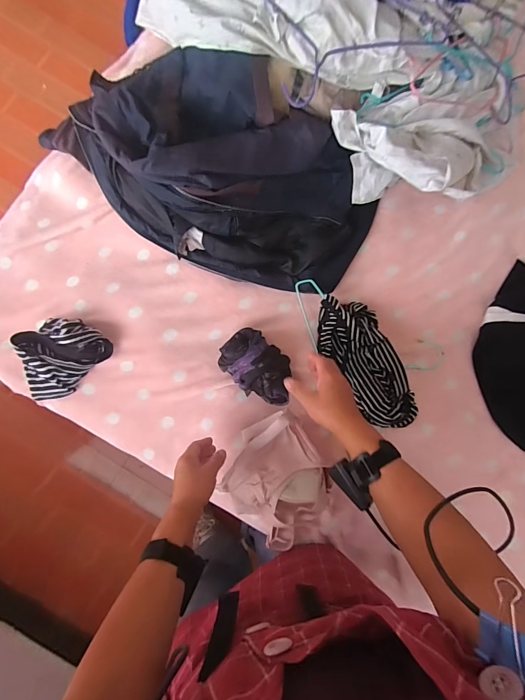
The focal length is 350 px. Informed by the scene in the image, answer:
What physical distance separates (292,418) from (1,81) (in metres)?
1.565

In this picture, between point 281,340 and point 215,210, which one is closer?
point 215,210

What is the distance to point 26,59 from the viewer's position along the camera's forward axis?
1.237m

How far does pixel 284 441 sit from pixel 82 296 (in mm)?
454

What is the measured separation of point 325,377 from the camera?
51.2cm

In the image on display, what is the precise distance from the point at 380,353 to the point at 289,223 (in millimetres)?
285

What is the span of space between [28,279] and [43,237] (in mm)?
85

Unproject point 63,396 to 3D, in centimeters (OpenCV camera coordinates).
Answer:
(-36.2, 8.5, 63.4)

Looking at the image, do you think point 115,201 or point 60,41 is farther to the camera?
point 60,41

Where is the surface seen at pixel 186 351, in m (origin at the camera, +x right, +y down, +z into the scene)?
(-0.141, 0.003, 0.644)

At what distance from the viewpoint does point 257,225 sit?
1.978 feet

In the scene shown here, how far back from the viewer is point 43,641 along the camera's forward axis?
102.3 cm

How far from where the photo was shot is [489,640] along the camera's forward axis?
222 mm

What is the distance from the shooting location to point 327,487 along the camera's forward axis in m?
0.592

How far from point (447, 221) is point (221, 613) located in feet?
2.579

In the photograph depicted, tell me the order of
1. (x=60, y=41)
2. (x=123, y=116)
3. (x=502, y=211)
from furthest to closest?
(x=60, y=41), (x=502, y=211), (x=123, y=116)

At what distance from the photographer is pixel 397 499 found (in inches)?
16.68

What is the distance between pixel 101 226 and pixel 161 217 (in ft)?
0.480

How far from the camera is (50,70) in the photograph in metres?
1.241

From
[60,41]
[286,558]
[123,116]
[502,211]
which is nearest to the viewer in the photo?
[123,116]

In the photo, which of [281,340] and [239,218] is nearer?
[239,218]

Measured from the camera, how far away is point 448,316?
68.8 centimetres

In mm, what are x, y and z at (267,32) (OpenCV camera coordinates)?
(8, -532, 582)
